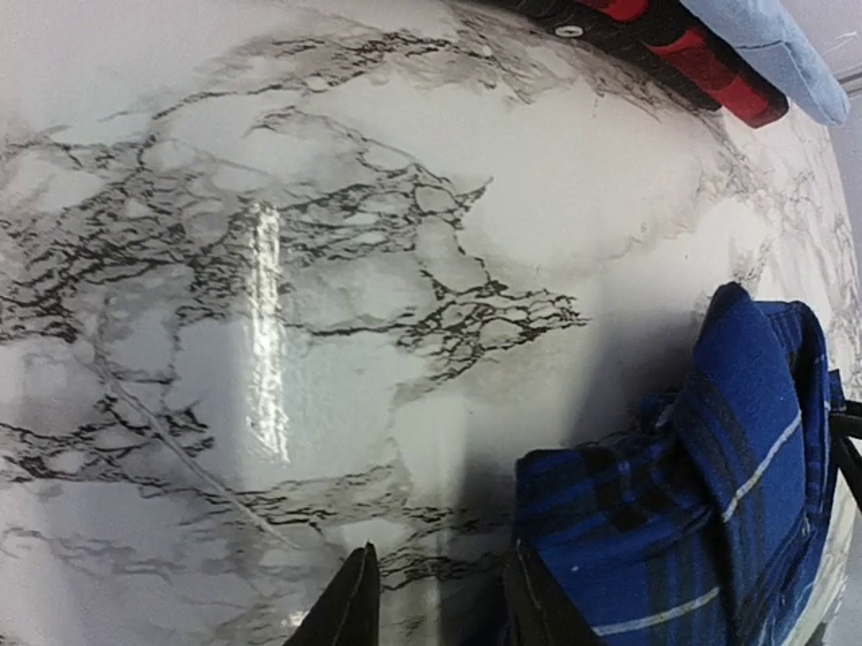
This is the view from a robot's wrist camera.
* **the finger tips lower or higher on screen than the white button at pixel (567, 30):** lower
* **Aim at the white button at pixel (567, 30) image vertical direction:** up
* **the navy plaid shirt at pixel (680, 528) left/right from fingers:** right: 5.7 cm
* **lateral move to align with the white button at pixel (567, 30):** right: 5.0 cm
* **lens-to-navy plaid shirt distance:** 9.2 cm
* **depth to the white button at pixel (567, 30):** 15.1 cm
